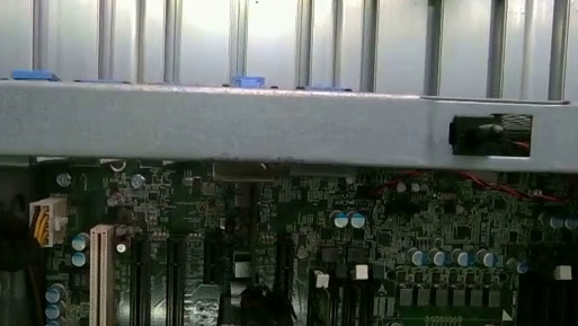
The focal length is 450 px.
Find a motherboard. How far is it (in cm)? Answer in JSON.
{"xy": [411, 260], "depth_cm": 24.9}
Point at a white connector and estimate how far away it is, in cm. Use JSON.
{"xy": [53, 208], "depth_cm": 22.9}
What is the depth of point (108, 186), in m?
0.250
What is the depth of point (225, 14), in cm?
26.6
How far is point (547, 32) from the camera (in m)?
0.272
